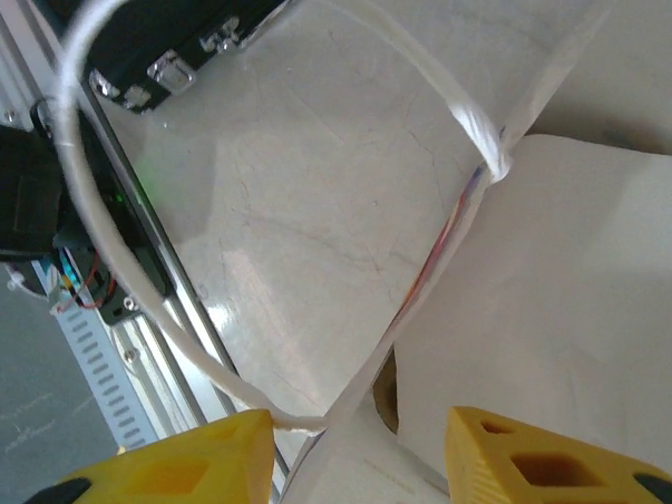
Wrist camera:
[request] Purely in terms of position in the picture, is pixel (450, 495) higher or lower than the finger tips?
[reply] lower
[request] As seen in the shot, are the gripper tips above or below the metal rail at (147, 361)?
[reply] below
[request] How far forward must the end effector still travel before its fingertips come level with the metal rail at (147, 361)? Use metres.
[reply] about 0.25 metres
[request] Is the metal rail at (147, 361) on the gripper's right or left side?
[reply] left
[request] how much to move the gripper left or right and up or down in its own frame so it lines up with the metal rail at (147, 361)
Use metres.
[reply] left: 0.19 metres and down: 0.18 metres
